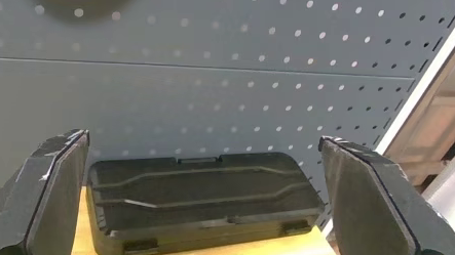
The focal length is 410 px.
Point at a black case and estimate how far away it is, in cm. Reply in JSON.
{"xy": [151, 206], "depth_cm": 32.9}
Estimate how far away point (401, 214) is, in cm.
8.4
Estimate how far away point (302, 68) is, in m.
0.358
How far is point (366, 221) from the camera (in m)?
0.096
